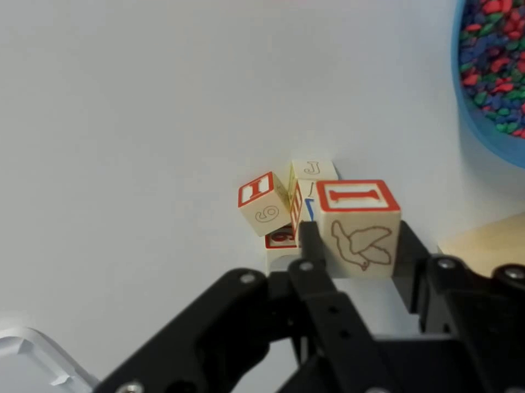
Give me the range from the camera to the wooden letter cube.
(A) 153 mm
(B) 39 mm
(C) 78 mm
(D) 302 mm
(A)
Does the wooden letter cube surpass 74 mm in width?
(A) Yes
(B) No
(B)
